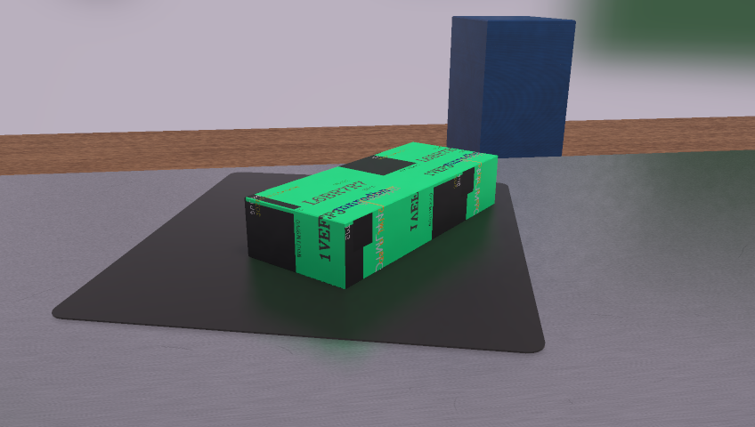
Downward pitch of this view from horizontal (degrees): 19
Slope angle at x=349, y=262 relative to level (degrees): 90
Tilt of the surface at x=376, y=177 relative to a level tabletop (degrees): 0
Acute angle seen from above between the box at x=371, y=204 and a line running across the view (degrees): 54
